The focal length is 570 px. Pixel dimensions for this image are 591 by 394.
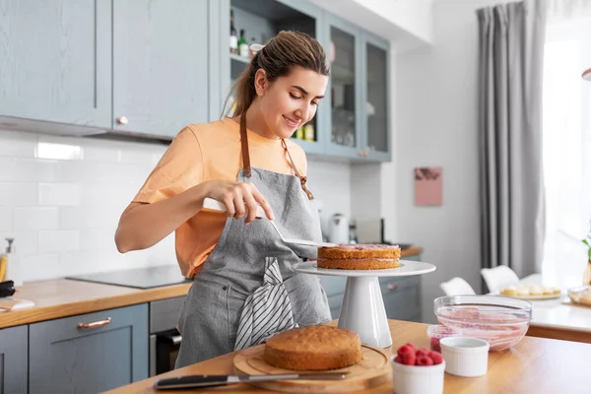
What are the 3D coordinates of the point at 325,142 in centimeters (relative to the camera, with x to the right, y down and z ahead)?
(18, -33, 346)

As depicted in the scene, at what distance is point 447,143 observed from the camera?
13.5 feet

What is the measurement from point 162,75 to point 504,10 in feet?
8.01

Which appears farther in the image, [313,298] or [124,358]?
[124,358]

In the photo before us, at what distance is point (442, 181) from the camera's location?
4.16m

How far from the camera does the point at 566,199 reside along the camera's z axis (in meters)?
3.58

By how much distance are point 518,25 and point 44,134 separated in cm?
294

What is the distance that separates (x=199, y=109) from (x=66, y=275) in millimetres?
938

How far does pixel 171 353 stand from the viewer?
2154 millimetres

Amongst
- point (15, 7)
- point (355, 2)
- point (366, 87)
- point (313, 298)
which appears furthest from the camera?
point (366, 87)

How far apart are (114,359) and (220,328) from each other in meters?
0.86

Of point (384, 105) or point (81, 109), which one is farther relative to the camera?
point (384, 105)

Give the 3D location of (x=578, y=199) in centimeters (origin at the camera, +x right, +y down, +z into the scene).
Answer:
(176, 2, 354)

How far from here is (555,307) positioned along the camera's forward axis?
2.29 meters

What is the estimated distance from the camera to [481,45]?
387 centimetres

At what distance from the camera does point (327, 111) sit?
11.4 ft

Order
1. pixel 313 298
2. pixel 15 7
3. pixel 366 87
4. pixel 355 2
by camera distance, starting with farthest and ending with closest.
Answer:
pixel 366 87 → pixel 355 2 → pixel 15 7 → pixel 313 298

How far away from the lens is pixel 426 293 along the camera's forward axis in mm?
4246

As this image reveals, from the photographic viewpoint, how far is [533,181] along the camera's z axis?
3621 millimetres

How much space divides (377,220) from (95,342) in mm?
2350

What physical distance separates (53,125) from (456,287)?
1919 millimetres

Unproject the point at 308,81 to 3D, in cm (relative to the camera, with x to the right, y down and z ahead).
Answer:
(3, -29, 141)

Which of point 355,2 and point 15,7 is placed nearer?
point 15,7
